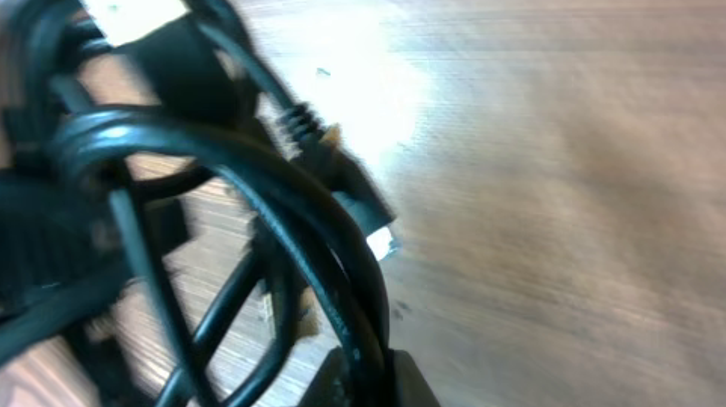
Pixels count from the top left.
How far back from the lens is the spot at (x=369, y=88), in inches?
11 inches
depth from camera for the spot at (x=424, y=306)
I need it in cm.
26 centimeters
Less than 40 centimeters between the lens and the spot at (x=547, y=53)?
yes
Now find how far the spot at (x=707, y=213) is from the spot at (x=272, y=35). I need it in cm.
27 centimeters
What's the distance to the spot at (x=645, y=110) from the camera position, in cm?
21 centimeters
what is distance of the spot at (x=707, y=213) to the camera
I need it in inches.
8 inches
